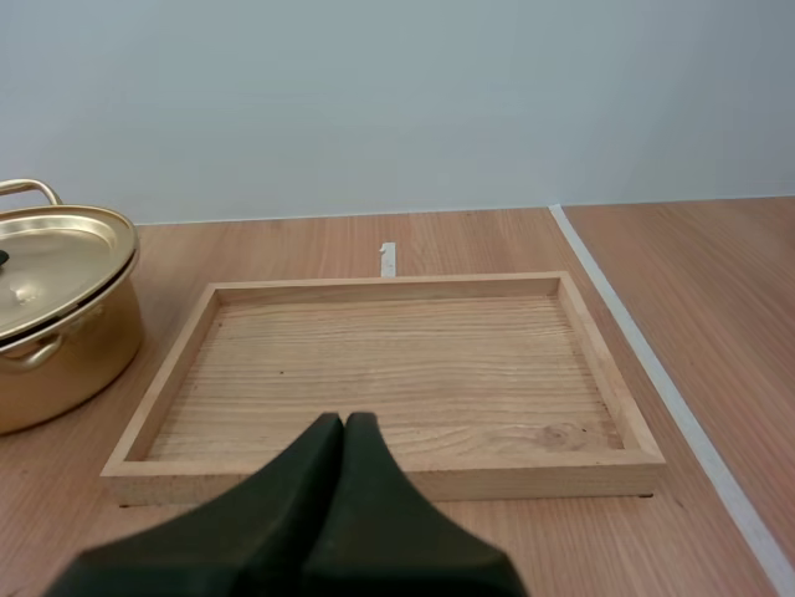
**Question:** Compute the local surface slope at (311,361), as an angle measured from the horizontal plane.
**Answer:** Around 1 deg

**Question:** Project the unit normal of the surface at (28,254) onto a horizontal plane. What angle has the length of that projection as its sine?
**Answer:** Around 11 deg

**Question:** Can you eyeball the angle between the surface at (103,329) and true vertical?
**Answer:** Around 14 deg

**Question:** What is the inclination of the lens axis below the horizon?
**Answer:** Around 36 deg

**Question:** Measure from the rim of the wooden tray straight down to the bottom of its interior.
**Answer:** Around 1.6 cm

